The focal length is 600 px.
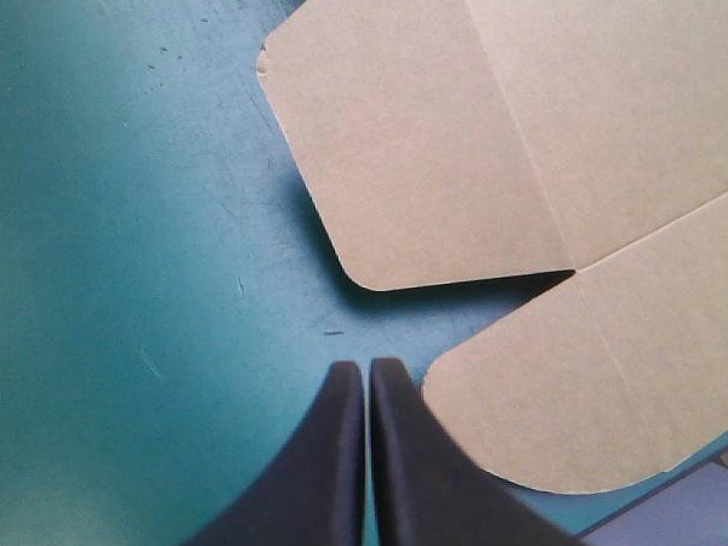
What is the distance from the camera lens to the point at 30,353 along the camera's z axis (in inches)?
11.22

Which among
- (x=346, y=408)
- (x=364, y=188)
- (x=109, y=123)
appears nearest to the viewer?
(x=346, y=408)

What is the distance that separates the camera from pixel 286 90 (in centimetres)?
26.2

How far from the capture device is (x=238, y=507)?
0.236 ft

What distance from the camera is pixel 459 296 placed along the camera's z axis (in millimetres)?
306

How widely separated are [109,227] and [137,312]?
0.157 ft

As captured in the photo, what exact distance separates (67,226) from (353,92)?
161mm

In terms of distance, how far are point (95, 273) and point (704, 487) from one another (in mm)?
305

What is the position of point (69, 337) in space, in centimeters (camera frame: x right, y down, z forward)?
(-14.0, 3.1, 28.8)

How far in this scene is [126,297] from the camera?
0.295m

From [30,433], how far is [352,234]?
17.0 cm

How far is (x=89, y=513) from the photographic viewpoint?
0.877 ft

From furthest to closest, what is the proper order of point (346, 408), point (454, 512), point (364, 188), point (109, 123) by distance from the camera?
point (109, 123), point (364, 188), point (346, 408), point (454, 512)

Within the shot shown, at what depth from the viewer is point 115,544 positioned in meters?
0.265

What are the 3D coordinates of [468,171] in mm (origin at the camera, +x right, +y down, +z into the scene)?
(47, -46, 268)

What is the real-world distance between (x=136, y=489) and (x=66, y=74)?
0.223 meters

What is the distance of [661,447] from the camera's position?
27.3cm

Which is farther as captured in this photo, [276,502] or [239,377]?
[239,377]

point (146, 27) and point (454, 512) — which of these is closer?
point (454, 512)

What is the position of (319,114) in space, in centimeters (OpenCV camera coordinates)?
(-2.0, -7.0, 26.2)

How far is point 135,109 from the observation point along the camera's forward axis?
1.068 feet

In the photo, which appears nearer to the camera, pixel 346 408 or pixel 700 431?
pixel 346 408

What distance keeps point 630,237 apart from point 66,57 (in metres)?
0.314
